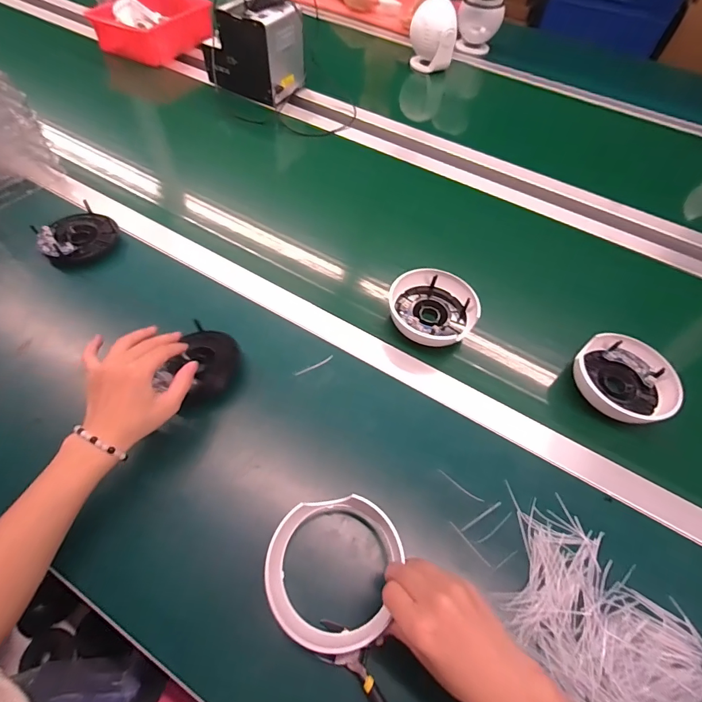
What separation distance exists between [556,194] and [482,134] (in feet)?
1.849

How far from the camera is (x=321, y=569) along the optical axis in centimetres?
36.6

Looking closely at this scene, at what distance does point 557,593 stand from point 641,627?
0.253 feet

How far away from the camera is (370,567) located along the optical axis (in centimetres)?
36.3

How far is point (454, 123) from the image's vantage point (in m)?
1.261

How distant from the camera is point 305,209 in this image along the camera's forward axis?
42.73 inches

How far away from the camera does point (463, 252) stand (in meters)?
1.019

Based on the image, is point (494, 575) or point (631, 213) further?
point (631, 213)

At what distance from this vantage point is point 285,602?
32.6 cm

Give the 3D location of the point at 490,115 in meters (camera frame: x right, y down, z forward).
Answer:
(0.433, -0.732, 1.205)

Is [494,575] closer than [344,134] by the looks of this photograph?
Yes

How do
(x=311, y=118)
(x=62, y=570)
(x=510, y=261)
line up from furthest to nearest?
1. (x=510, y=261)
2. (x=311, y=118)
3. (x=62, y=570)

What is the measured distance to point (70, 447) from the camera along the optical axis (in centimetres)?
33.5

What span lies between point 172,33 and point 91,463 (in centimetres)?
103.0

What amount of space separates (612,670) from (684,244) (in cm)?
71.4

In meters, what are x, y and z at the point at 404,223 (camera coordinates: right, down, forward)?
(0.144, -0.346, 1.053)

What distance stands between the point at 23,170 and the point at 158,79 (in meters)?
0.589

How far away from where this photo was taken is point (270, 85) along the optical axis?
31.49 inches

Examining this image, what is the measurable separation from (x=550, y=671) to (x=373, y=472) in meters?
0.224

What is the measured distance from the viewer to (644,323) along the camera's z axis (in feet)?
2.622

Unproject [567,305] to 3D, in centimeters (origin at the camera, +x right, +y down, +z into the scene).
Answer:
(49.7, -10.4, 89.0)

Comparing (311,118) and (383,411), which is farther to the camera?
(311,118)

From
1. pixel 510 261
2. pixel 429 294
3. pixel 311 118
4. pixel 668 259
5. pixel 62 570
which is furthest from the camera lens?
pixel 510 261
